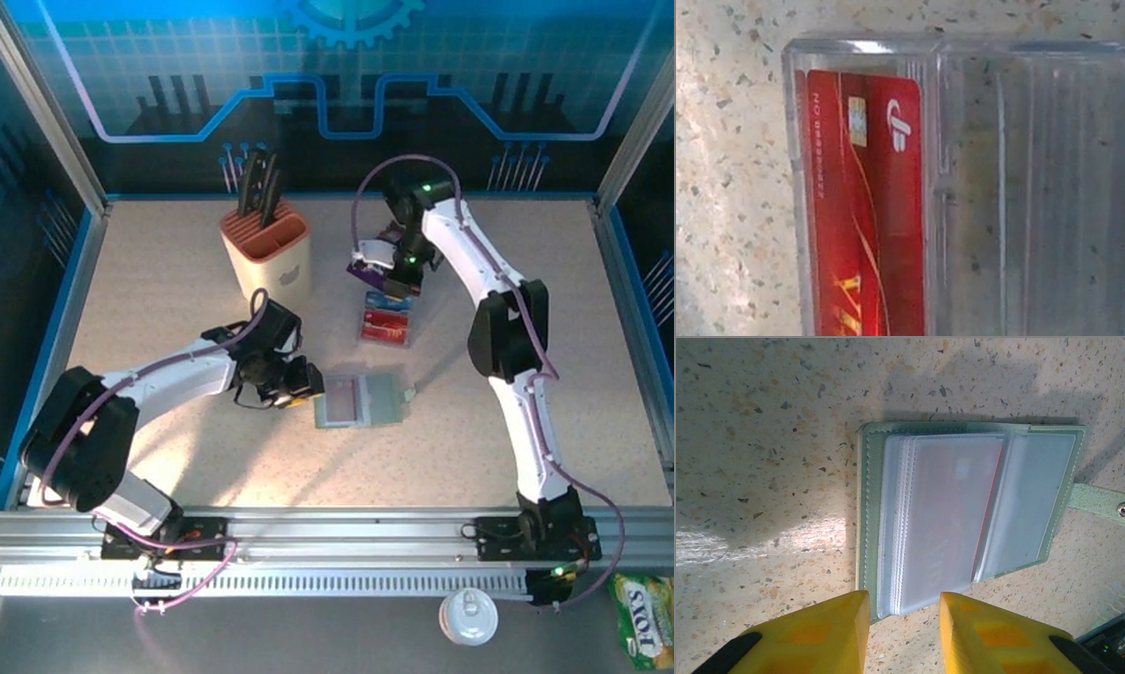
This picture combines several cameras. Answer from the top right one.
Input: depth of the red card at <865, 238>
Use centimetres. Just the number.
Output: 15
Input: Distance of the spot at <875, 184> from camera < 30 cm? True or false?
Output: True.
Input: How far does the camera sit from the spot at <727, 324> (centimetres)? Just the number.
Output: 20
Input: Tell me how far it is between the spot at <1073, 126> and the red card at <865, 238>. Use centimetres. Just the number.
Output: 6
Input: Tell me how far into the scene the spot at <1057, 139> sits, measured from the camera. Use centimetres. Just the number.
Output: 16
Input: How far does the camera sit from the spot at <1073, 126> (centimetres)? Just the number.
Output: 16
